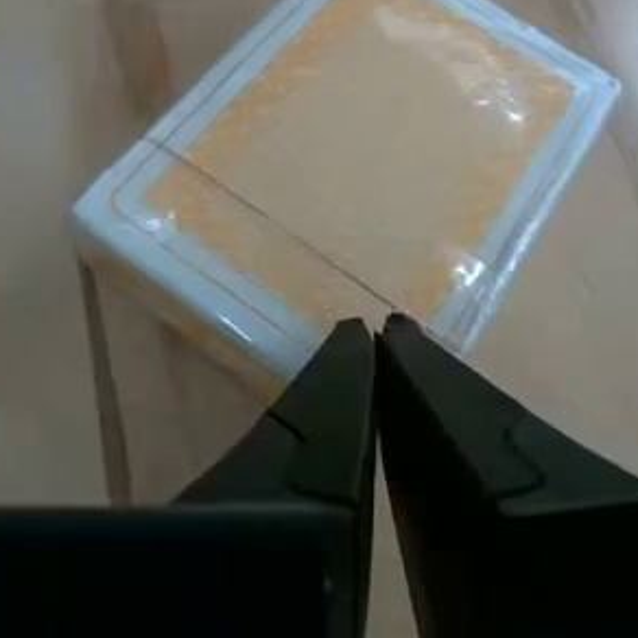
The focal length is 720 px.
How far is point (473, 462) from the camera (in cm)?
6.5
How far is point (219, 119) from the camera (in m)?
0.131
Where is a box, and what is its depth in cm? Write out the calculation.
Position in the image: (333, 191)
Endpoints: (203, 77), (510, 281)
Size in pixels = sqrt((510 - 203)^2 + (281 - 77)^2) = 369 px
Real size: about 6.8 cm
Distance = focal length * real size / size in pixels = 720 * 6.8 / 369 = 13.3 cm
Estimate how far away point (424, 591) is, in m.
0.080
